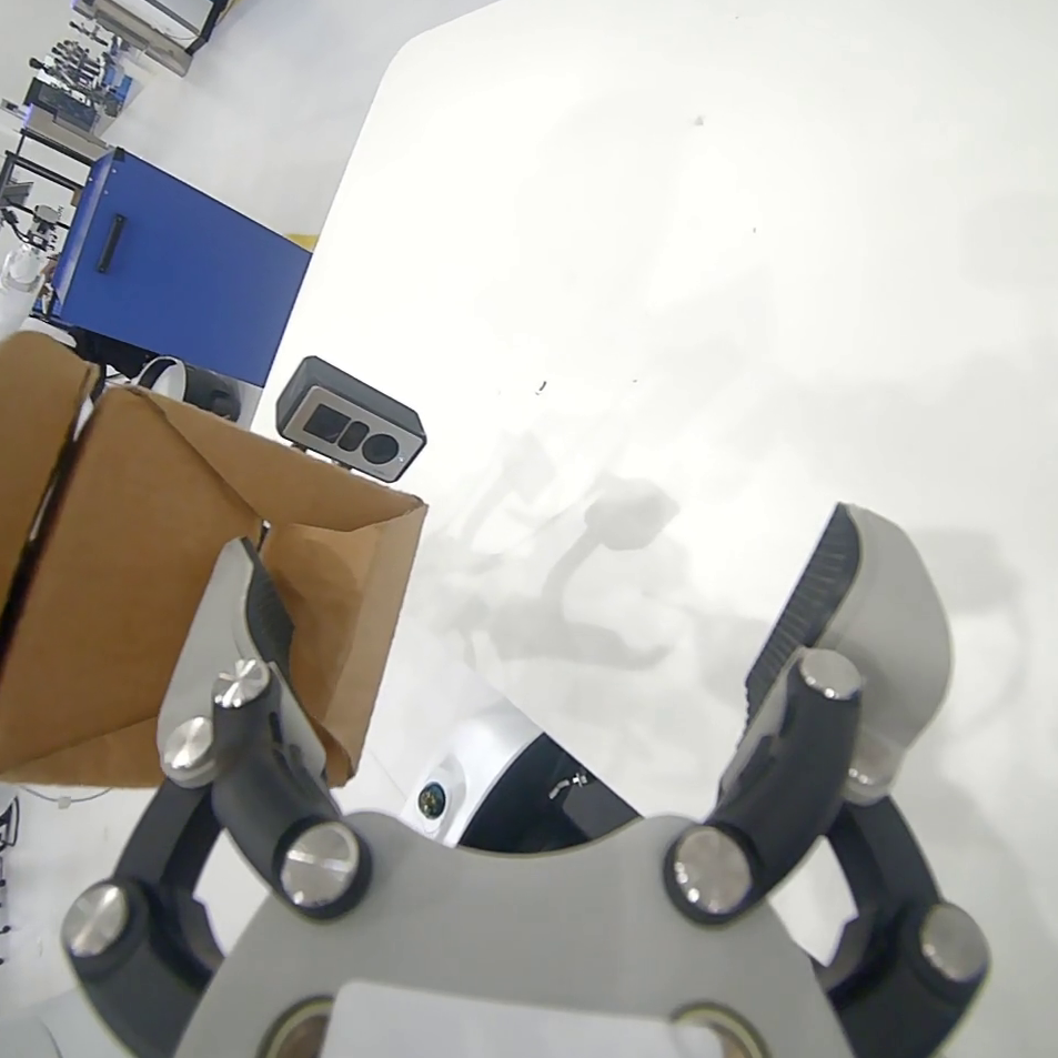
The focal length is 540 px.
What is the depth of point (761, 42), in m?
0.34
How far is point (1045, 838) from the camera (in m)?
0.19
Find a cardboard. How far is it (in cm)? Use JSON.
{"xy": [53, 570], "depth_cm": 10.8}
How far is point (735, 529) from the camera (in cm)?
28.8
